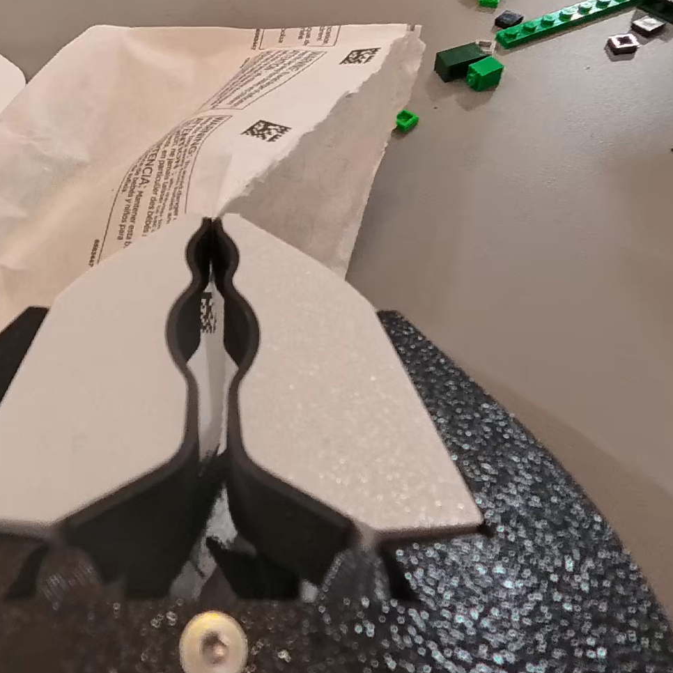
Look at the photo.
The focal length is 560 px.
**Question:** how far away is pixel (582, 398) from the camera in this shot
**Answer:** 17.3 cm

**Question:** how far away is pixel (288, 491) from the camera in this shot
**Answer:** 7.1 cm

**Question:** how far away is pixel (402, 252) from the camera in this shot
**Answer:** 19.3 cm

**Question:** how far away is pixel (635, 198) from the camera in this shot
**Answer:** 20.3 cm

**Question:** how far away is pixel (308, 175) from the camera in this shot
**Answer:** 15.2 cm

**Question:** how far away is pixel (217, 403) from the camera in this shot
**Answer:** 15.0 cm

